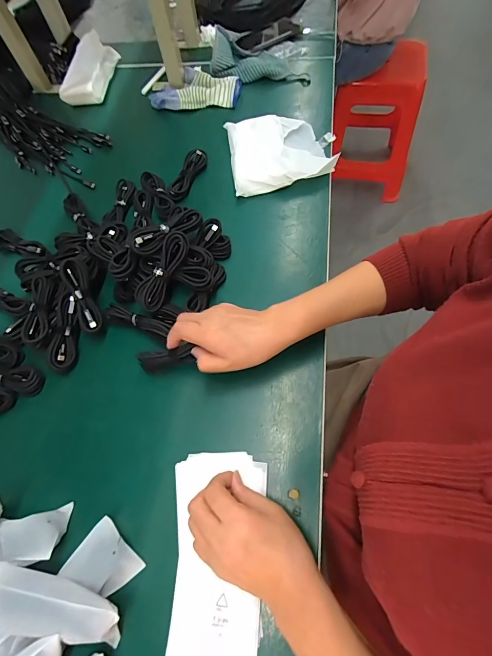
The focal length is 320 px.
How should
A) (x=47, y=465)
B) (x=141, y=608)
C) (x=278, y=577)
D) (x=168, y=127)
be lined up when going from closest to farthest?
(x=278, y=577)
(x=141, y=608)
(x=47, y=465)
(x=168, y=127)

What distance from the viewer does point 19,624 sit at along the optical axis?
28.6cm

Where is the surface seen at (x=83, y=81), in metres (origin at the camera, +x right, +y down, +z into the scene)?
(-0.344, -0.523, 0.682)

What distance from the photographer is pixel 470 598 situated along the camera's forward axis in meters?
0.164

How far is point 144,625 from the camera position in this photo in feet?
1.045

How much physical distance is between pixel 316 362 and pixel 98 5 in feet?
4.455

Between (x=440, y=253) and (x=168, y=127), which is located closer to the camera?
(x=440, y=253)

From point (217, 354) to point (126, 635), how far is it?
0.285 metres

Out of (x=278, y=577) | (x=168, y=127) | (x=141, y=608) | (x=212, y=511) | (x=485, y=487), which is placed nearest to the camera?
(x=485, y=487)

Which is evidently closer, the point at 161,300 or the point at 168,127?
the point at 161,300

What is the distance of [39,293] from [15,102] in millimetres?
516

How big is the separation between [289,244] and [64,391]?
0.379m

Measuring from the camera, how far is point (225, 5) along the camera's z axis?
80.1 cm

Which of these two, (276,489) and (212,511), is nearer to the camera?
(212,511)

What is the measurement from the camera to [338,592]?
0.355 m

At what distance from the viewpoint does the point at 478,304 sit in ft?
0.769

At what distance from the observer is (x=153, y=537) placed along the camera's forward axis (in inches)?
13.84

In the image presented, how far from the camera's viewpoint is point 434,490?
0.199m

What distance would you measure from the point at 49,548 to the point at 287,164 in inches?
23.77

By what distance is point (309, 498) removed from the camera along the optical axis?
0.345 meters

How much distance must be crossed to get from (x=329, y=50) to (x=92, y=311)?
811 mm

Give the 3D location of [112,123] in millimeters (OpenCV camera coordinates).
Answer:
(-291, -444, 700)

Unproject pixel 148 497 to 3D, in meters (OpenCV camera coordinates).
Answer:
(-0.112, 0.193, 0.368)
